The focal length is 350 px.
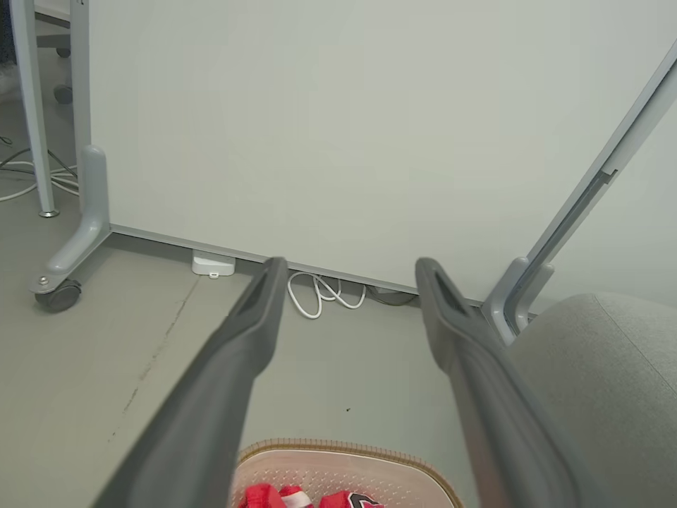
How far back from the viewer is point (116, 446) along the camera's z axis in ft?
1.614

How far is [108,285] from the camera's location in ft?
2.321

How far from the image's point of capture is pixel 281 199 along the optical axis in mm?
708

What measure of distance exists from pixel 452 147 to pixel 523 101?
5.88 inches

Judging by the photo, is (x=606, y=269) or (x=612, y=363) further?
(x=606, y=269)

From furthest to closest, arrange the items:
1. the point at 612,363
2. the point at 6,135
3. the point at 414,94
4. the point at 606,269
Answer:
the point at 6,135 → the point at 606,269 → the point at 414,94 → the point at 612,363

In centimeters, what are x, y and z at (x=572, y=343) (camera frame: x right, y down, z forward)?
(37.6, 14.4, 52.3)

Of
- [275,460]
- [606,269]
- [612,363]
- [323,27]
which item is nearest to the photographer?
[275,460]

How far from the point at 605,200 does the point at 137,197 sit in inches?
39.21

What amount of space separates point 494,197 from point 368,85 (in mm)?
356

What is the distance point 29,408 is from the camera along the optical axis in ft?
1.638

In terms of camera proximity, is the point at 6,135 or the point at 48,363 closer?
the point at 48,363

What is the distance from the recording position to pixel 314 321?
0.780 meters

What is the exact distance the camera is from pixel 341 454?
0.420m

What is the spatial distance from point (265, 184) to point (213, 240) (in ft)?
0.596

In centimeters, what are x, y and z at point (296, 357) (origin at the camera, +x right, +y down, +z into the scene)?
(-8.1, 20.3, 69.1)

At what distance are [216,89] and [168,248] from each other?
418 millimetres

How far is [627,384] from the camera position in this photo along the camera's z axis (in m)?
0.425

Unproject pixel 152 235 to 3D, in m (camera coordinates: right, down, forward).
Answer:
(-0.394, -0.040, 0.754)

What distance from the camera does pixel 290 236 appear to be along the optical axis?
0.759 metres

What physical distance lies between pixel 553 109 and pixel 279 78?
1.661 feet

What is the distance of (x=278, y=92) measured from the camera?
58.9 cm

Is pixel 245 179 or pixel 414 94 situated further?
pixel 245 179
